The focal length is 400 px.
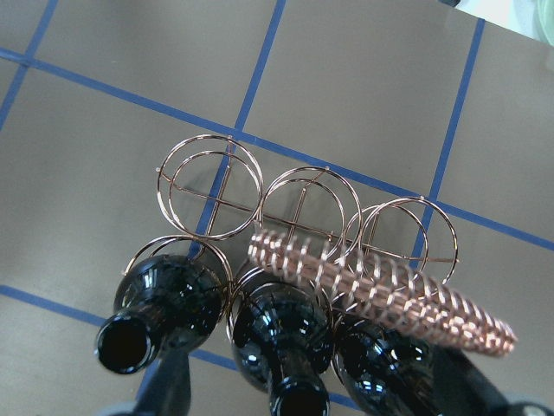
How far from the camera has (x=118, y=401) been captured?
0.418 metres

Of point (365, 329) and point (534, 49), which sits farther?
point (534, 49)

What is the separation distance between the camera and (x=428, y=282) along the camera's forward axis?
0.418ft

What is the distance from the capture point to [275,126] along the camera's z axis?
0.459 metres

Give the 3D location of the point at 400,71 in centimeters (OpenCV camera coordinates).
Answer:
(14.1, -16.0, 47.8)

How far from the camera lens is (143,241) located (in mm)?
435

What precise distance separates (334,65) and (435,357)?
0.394 m

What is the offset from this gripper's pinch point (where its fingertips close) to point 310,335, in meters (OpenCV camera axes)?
(0.007, 0.024, 0.098)

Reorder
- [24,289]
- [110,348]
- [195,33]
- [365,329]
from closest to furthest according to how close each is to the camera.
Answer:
[110,348]
[365,329]
[24,289]
[195,33]

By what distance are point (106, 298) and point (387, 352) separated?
300 millimetres

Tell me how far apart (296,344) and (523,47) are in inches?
18.86

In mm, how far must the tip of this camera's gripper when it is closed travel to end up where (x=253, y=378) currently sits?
125

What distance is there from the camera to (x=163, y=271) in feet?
0.871

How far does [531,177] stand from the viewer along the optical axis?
0.480 meters

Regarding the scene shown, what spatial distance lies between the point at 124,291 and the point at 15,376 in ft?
0.828

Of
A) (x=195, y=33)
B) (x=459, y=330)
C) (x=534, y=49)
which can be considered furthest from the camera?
(x=534, y=49)

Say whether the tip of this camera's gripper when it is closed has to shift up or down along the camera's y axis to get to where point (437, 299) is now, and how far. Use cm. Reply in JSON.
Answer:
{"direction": "up", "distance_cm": 3.1}

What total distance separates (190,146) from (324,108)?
160 millimetres

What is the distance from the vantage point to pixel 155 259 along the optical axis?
0.276m

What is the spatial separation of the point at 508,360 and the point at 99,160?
1.686 feet

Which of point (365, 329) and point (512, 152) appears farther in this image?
point (512, 152)

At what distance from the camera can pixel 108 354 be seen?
0.592 feet

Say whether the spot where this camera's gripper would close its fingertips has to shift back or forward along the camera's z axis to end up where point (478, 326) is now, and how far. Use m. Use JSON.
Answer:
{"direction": "back", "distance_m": 0.033}

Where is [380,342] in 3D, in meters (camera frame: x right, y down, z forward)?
(0.070, 0.098, 0.285)

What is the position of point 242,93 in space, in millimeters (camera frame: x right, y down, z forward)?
(-45, -129, 459)

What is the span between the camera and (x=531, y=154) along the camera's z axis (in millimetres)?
483

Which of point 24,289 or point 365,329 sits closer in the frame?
point 365,329
